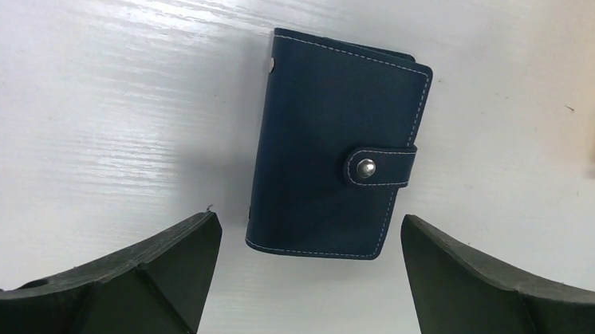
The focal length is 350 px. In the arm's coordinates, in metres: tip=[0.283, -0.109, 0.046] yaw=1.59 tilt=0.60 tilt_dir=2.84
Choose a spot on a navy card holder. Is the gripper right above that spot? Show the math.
Navy card holder: pixel (346, 93)
Where the gripper would land: (302, 203)
Gap right in the image ≈ 0.021 m
Gap up in the image ≈ 0.052 m
Image right, in the arm's axes = (cos(yaw), sin(yaw)) = (cos(1.59), sin(1.59)) = (-0.019, 1.000)
Image up, in the arm's axes = (-sin(yaw), cos(yaw)) = (-1.000, -0.019)
Move = gap right × image right + gap up × image up = 0.021 × (-0.019, 1.000) + 0.052 × (-1.000, -0.019) = (-0.052, 0.020) m
New position = tip + move = (0.283, -0.109) + (-0.052, 0.020) = (0.231, -0.089) m
Distance to move = √((-0.052)² + 0.020²) = 0.056 m
Lined up (within 0.02 m)? 0.056 ≥ 0.02, so no
